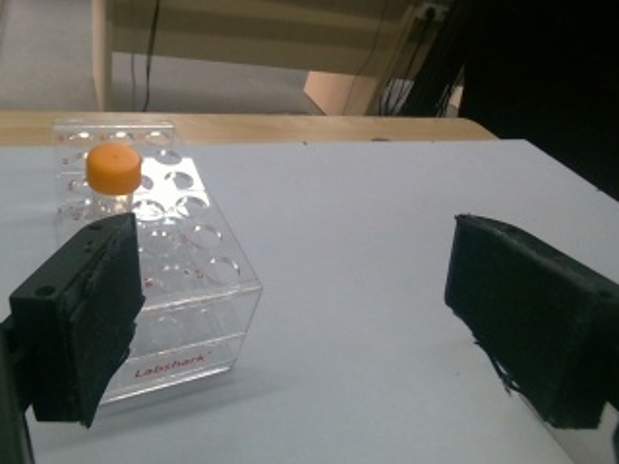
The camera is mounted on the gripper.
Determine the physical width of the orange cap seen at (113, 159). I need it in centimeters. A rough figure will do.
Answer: 2 cm
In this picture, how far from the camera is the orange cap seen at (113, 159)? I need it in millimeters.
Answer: 160 mm
